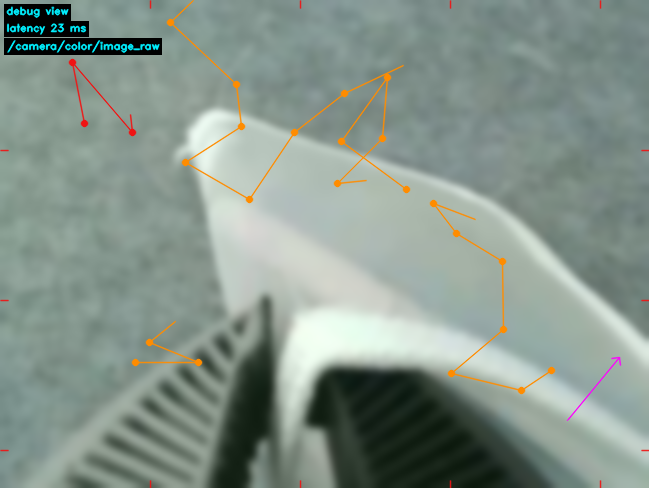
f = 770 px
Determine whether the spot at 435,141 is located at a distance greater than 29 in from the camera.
no

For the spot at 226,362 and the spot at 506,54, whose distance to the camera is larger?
The spot at 506,54 is the farther one.

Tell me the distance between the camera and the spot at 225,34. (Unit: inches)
The spot at 225,34 sits about 13.3 in away.

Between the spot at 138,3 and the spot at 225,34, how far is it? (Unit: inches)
1.7 in

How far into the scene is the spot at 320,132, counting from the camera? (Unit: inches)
Somewhere near 12.6 in.

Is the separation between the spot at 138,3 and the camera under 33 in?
yes

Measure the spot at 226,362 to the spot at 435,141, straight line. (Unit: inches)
Just about 8.7 in.

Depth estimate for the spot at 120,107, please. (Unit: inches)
12.7 in.

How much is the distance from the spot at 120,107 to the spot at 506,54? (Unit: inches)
approx 6.6 in

